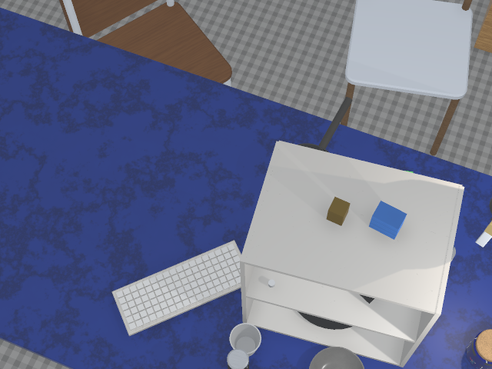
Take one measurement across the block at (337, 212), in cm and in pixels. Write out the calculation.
Actual span ≈ 5.2 cm
Edge pixels: (333, 221), (343, 199)
Span in pixels = √((343 - 333)² + (221 - 199)²) = 24 px
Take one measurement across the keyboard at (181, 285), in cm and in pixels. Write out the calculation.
Actual span ≈ 12.7 cm
Edge pixels: (173, 266), (191, 309)
Span in pixels = √((191 - 173)² + (309 - 266)²) = 47 px
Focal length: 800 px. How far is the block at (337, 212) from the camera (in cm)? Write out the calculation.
Distance = focal length · actual span / span in pixels = 800 · 5.2 / 24 = 173.3 cm
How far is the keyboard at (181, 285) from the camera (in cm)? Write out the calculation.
Distance = focal length · actual span / span in pixels = 800 · 12.7 / 47 = 216.2 cm
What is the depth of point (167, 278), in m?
2.145
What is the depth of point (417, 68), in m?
2.905
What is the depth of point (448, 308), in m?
2.118
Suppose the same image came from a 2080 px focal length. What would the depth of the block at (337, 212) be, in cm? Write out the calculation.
Distance = focal length · actual span / span in pixels = 2080 · 5.2 / 24 = 450.7 cm
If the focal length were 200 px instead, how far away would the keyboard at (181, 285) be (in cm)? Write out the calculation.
Distance = focal length · actual span / span in pixels = 200 · 12.7 / 47 = 54.0 cm
